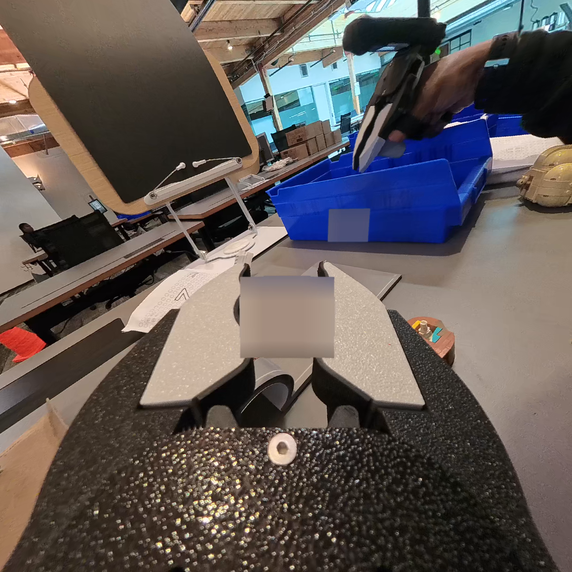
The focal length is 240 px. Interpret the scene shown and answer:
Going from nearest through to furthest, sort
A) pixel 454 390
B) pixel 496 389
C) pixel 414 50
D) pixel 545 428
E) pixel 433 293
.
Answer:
1. pixel 454 390
2. pixel 545 428
3. pixel 496 389
4. pixel 433 293
5. pixel 414 50

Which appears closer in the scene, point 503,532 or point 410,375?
point 503,532

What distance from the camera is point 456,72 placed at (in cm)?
30.7

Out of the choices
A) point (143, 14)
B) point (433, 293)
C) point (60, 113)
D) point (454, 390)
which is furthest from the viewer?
point (143, 14)

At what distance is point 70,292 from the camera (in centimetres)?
126.0

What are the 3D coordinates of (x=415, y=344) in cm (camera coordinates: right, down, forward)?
(4.2, 1.9, 7.8)

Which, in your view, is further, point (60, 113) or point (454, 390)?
point (60, 113)

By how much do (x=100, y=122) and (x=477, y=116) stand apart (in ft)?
2.673

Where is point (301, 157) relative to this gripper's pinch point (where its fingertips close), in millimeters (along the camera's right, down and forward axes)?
(165, -1334, 2373)

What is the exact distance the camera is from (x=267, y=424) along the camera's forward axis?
18.1cm

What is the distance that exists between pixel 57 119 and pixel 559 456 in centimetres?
66.3

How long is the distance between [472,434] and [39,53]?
66.4 centimetres

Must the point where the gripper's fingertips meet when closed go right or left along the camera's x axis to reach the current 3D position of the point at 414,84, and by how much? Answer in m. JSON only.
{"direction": "right", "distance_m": 0.168}

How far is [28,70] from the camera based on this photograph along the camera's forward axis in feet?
12.849

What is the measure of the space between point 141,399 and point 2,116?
8.058 metres

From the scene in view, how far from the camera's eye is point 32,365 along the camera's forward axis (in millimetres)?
389

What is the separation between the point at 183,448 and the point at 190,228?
67.75 inches

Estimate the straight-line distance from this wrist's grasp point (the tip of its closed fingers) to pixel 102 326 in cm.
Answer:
44.1

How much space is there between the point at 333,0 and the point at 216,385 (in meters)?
7.389

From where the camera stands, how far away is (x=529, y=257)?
0.778 ft

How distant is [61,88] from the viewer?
0.383 metres

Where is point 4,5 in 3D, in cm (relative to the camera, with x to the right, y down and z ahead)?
(-42.6, -42.5, 36.4)

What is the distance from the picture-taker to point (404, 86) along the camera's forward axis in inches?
12.33

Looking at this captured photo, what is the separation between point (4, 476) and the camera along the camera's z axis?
214mm

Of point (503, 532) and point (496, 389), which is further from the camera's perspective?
point (496, 389)

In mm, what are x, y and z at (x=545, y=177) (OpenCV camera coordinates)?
(302, -126, 279)

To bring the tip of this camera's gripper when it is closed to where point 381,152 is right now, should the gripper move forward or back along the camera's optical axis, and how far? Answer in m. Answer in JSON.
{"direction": "forward", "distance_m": 0.225}
